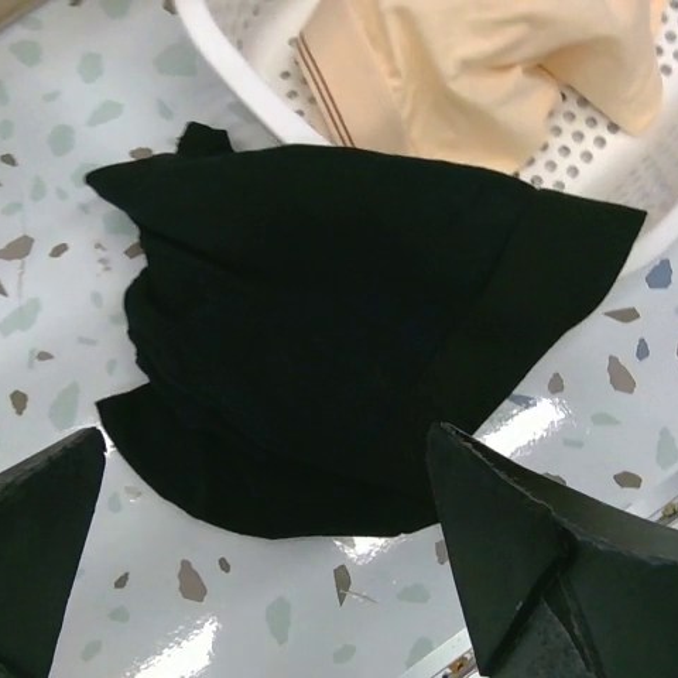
Right now, the white basket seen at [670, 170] is 22.1 cm from the gripper tips.
